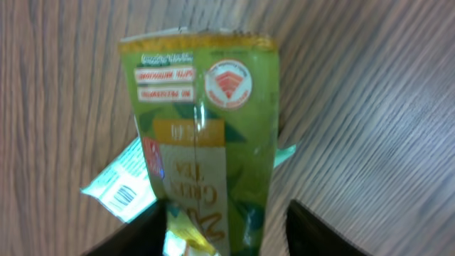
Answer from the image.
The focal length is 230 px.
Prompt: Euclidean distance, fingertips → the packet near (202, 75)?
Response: 57 mm.

